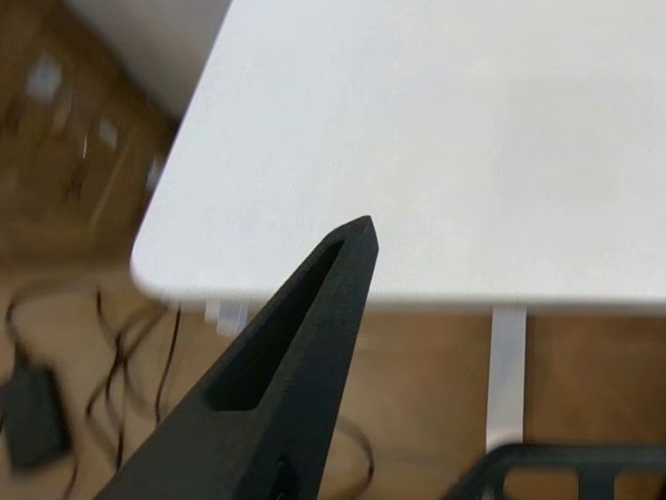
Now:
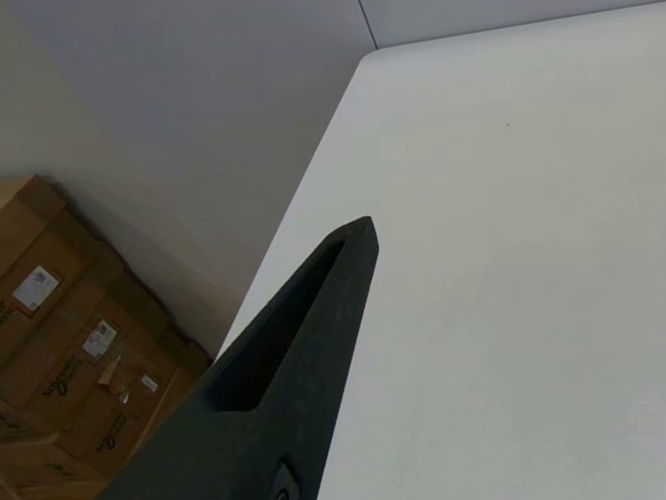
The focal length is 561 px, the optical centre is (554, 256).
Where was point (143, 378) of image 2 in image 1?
[100, 129]
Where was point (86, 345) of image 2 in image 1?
[29, 85]
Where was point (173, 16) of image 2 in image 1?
out of view
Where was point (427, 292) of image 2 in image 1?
[415, 67]
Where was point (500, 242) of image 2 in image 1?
[498, 20]
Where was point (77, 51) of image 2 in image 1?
out of view
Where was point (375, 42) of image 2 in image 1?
out of view
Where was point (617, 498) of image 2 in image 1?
[596, 295]
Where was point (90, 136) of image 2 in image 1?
out of view
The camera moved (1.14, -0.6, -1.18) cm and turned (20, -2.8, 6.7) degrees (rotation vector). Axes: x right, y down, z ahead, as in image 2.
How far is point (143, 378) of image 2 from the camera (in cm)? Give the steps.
In image 1: (100, 129)
Lens distortion: small
With the camera's turn undone = (100, 129) rotated by (-20, 2.8, -6.7) degrees = (144, 378)
Disparity in x = 144 - 143 = 1 px, too small to triangulate
Estimated depth: about 94.7 cm
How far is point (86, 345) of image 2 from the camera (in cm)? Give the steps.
In image 1: (29, 85)
Lens distortion: small
With the camera's turn undone = (29, 85) rotated by (-20, 2.8, -6.7) degrees = (86, 345)
Disparity in x = 86 - 86 = 0 px, too small to triangulate
Estimated depth: about 84.1 cm
